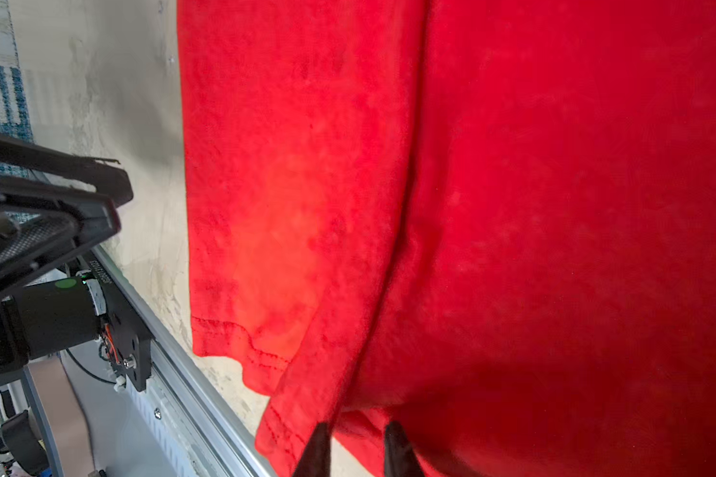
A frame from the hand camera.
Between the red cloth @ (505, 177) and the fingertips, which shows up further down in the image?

the fingertips

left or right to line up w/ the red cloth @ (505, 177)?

right

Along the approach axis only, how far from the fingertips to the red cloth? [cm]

1.2

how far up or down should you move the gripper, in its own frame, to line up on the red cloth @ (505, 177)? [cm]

6.9 up

